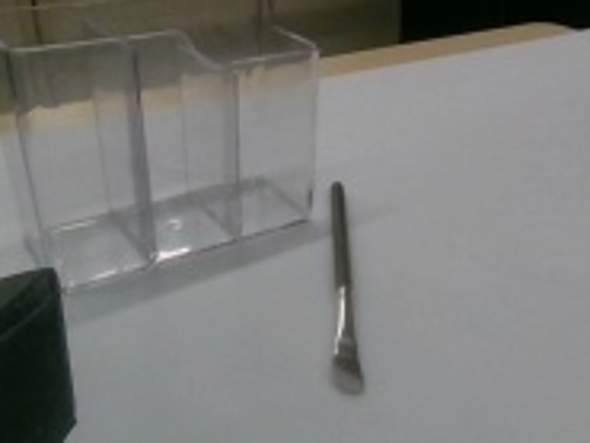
[request] Between the point at (x=46, y=285) and the point at (x=161, y=415), which is nearer the lens? Tell me briefly.
[reply] The point at (x=46, y=285), by the look of it.
[request] Are the camera and the point at (x=94, y=361) less than 10 centimetres apart? Write 1 for yes and 0 for no.
[reply] 0
[request] Range to the point at (x=36, y=145)? Answer in cm. Answer in a sentence.
[reply] I'd estimate 25.5 centimetres.
